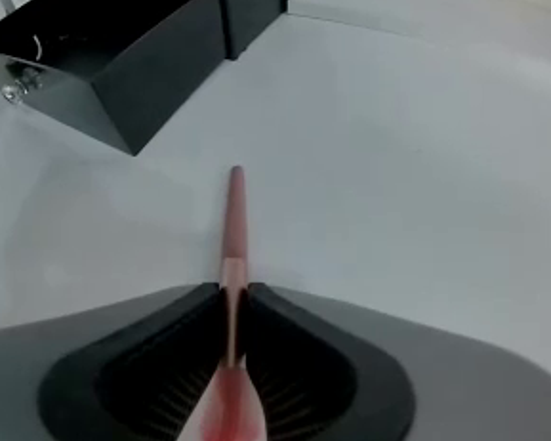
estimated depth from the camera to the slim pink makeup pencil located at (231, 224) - 13.2 cm
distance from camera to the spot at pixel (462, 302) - 11.5 cm
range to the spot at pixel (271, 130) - 16.0 cm
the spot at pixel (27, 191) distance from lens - 13.9 cm
